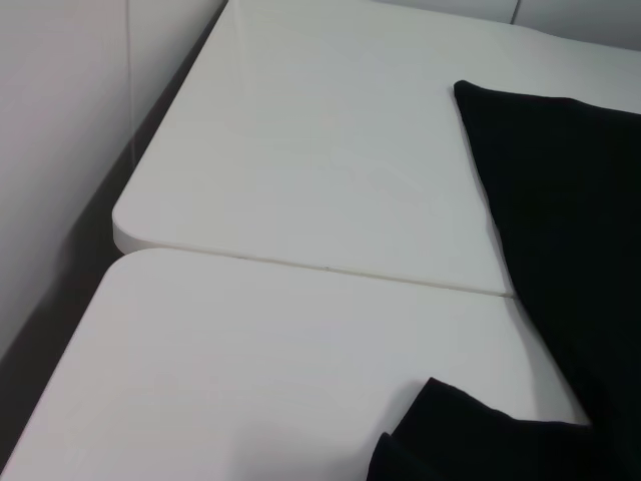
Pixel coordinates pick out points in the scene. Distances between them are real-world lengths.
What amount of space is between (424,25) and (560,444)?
611mm

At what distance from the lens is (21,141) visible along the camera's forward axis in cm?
35.4

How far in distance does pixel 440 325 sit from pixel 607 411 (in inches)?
3.52

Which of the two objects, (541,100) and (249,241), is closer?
(249,241)

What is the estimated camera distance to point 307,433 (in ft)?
0.869

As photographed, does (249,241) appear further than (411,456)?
Yes

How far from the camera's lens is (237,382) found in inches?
11.06

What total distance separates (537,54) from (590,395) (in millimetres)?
547

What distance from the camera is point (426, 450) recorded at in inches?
10.55

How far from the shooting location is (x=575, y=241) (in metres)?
0.418

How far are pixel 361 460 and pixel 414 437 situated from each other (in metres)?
0.029

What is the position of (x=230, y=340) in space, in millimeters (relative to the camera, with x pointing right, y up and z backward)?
(-41, -47, -301)

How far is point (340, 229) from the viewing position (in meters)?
0.391

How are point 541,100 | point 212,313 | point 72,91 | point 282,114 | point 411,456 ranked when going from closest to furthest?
point 411,456 < point 212,313 < point 72,91 < point 282,114 < point 541,100

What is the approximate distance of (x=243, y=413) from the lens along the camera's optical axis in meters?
0.268

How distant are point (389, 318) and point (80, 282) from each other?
0.247m

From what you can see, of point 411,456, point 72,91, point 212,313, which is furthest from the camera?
point 72,91

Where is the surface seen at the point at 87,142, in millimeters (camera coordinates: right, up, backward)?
(-160, 72, -437)

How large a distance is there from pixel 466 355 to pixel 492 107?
338 mm

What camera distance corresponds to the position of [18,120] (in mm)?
347

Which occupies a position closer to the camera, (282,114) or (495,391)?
(495,391)

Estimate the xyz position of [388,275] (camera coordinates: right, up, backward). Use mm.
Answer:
(44, -18, -361)

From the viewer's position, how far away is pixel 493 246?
40.5 centimetres
